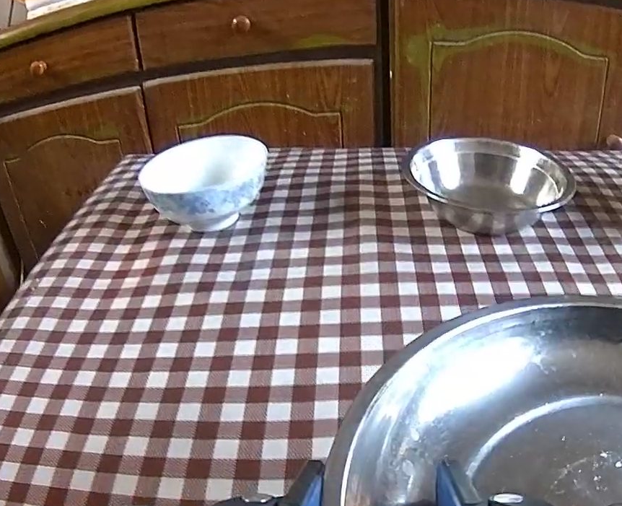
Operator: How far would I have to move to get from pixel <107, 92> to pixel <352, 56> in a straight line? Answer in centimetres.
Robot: 40.4
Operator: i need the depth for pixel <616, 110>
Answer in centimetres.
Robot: 72.4
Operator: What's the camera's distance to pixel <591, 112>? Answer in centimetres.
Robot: 73.7
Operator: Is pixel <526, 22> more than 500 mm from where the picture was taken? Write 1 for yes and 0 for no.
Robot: 1
